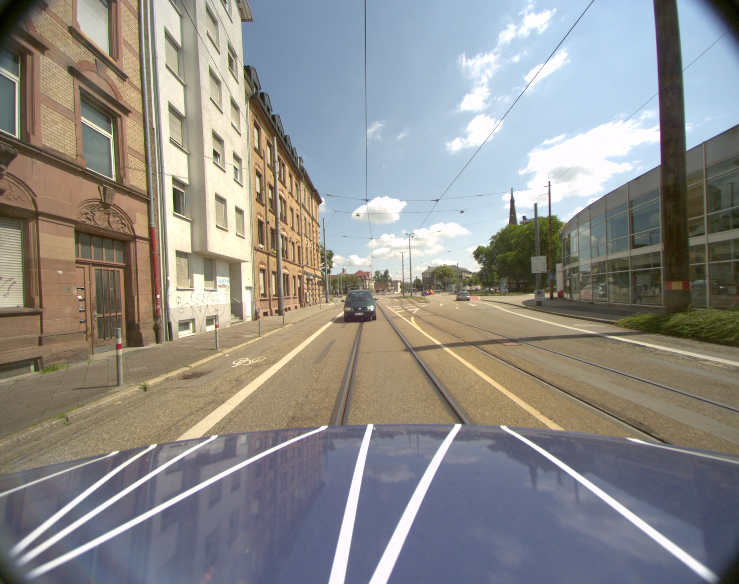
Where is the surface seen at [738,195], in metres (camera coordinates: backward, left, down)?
(-14.13, -20.02, -5.38)

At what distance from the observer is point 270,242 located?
19172mm

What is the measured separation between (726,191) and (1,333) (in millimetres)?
25982

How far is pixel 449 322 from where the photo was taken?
41.4 ft

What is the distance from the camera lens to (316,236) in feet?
118

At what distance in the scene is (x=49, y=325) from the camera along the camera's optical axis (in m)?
5.82

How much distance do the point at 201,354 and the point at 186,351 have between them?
797 millimetres

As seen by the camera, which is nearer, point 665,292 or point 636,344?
point 636,344

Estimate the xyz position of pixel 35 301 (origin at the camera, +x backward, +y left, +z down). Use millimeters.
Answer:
(-5637, 7289, 145)

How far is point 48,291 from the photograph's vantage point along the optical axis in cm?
582

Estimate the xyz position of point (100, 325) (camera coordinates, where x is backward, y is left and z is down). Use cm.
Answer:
(-727, 757, 87)

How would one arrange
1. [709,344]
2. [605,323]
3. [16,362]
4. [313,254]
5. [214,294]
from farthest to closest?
[313,254] > [214,294] > [605,323] > [709,344] > [16,362]

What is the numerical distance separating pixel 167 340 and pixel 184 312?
134cm

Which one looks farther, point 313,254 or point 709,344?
point 313,254

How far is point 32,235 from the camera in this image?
562 centimetres

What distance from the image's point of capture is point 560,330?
30.9 ft

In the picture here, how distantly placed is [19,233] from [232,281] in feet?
29.8

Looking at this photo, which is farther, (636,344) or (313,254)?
(313,254)

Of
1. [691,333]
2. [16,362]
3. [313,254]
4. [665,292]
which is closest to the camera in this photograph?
[16,362]

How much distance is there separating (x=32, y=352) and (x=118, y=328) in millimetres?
2319

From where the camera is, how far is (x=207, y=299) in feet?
37.6

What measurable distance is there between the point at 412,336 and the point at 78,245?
9757 mm

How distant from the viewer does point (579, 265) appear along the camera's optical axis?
20727mm
